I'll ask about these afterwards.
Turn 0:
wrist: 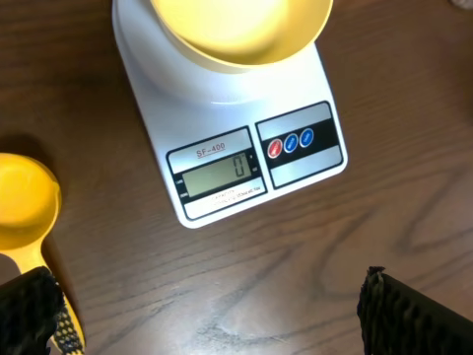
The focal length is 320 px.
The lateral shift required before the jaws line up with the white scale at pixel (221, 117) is 0.006 meters to the right.
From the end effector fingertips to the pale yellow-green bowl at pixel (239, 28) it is 0.196 meters.
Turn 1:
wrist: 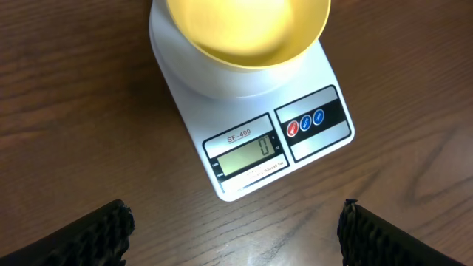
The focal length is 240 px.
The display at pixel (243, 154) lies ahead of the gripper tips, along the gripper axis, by 0.119 meters.
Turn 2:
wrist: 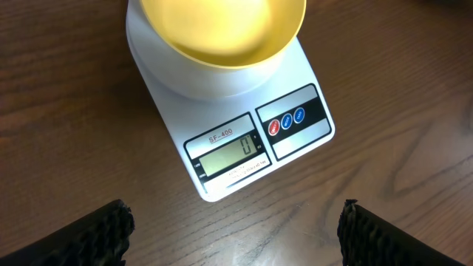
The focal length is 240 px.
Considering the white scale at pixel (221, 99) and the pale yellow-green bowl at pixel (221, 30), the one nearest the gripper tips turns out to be the white scale.
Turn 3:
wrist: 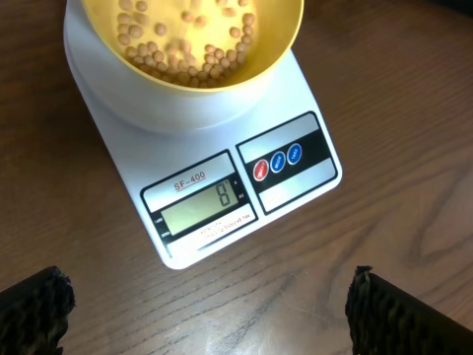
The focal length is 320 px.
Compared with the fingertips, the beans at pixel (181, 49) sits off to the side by 0.020 meters to the left.
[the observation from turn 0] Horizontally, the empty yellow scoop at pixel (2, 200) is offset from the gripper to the left.
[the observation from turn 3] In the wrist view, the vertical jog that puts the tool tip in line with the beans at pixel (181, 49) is 0.056 meters up.
